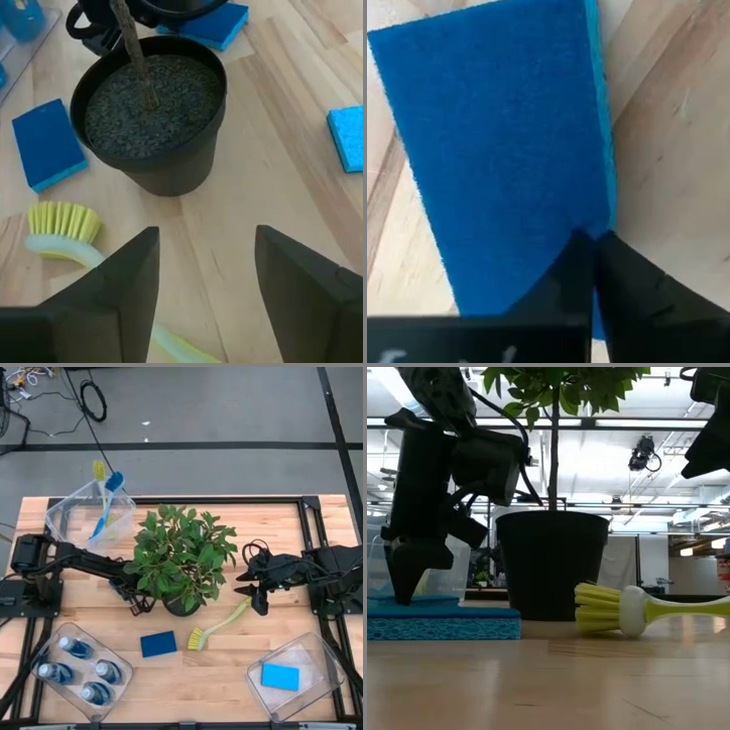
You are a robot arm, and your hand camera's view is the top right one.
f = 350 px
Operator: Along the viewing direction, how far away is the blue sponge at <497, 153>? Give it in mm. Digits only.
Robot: 101
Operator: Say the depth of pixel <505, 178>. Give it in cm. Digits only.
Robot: 10.3
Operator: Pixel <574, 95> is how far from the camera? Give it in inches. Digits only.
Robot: 3.6
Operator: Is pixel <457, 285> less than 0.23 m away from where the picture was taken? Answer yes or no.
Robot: Yes.
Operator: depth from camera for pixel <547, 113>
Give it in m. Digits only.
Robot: 0.093
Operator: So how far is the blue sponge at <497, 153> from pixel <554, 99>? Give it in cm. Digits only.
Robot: 2.3
